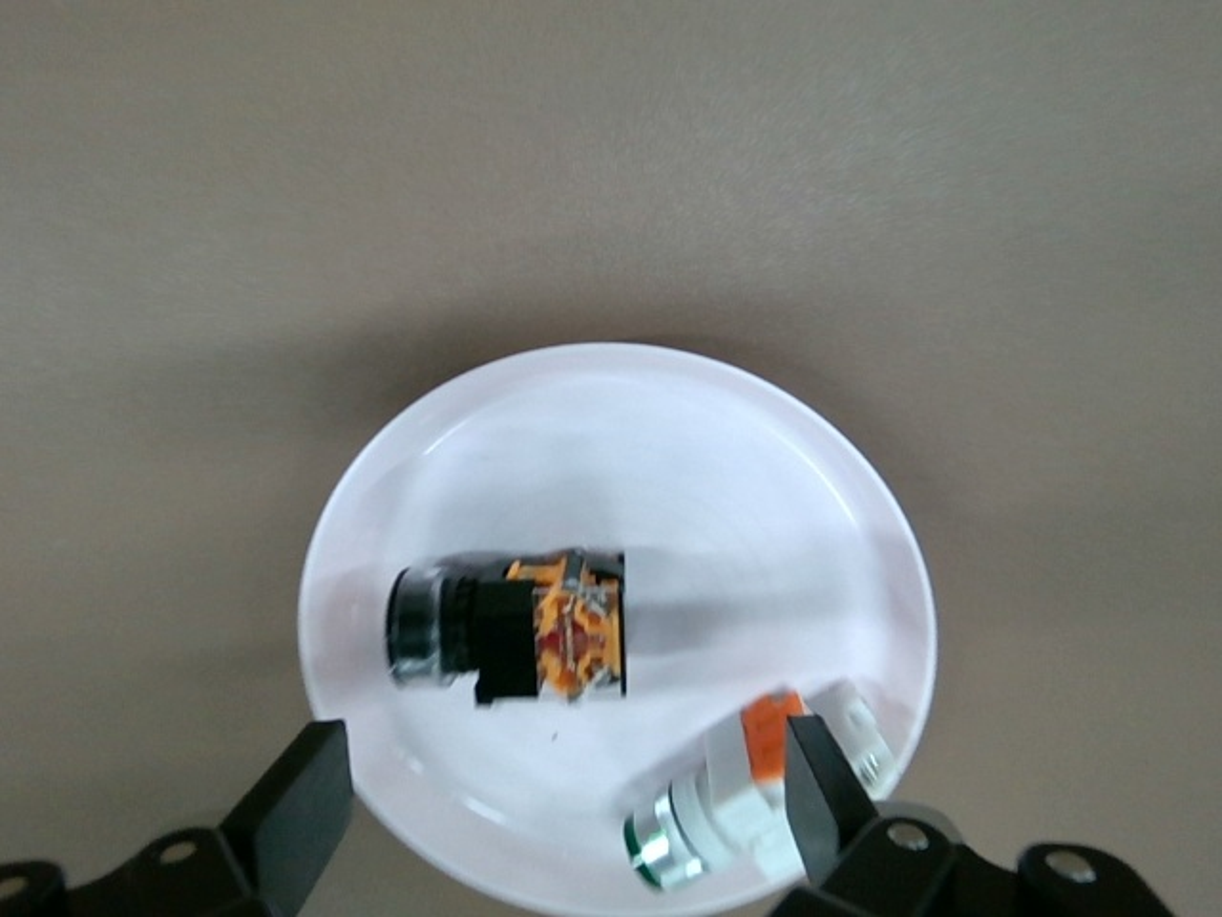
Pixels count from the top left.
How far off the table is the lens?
212 millimetres
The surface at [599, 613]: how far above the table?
26 millimetres
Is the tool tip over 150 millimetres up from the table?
no
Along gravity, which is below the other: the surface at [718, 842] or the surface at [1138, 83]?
the surface at [1138, 83]
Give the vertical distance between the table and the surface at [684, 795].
19 millimetres
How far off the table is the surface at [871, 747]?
19 millimetres
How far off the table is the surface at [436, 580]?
18 millimetres
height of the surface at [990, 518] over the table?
0 millimetres
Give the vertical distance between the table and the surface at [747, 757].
20 millimetres
